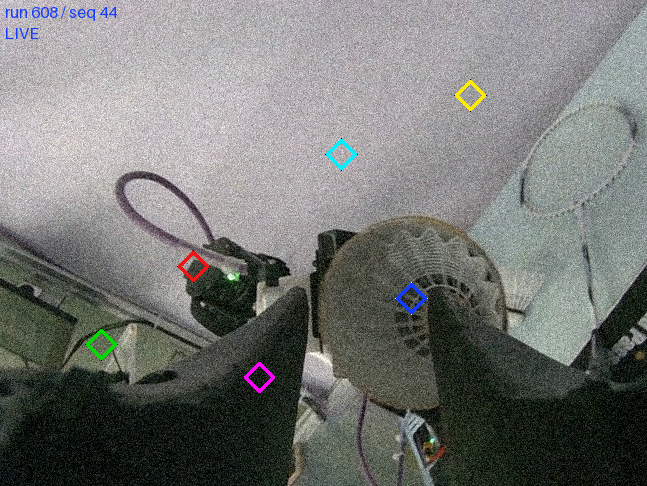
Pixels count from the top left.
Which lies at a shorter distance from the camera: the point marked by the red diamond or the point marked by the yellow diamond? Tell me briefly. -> Should be the point marked by the red diamond.
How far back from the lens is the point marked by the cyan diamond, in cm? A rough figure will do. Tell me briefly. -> It's 78 centimeters away.
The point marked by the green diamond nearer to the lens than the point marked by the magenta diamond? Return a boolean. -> False
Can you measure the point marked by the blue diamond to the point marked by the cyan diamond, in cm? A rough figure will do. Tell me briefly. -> Close to 64 centimeters.
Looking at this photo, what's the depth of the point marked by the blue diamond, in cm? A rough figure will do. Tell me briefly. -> I'd say 17 centimeters.
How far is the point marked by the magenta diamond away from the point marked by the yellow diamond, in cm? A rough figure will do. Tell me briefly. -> The distance is about 79 centimeters.
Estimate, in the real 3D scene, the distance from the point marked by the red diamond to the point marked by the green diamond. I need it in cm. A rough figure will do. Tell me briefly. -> roughly 56 centimeters
